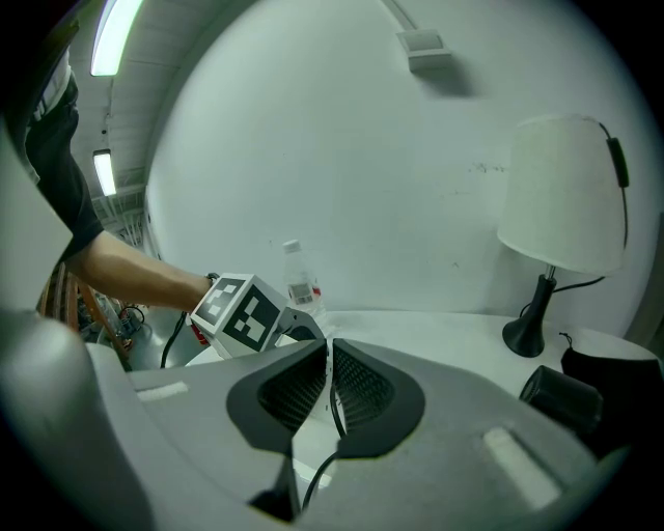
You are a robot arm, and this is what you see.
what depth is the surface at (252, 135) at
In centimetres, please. About 36.0 centimetres
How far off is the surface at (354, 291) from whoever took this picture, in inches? About 16.0 inches
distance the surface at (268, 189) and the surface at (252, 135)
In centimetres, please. About 18.3 centimetres
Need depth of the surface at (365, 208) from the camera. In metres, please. About 0.319 metres
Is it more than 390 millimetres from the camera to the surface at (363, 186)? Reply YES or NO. NO
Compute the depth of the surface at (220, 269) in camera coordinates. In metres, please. About 0.719 metres
